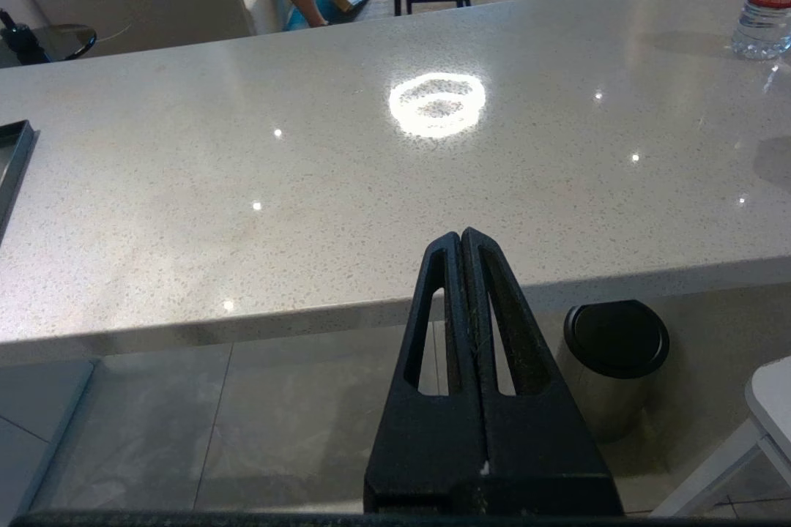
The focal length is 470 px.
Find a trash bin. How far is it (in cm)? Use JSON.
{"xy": [615, 330], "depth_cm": 93.8}
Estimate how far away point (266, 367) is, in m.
1.28
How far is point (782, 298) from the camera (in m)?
0.65
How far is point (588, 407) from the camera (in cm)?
98.8
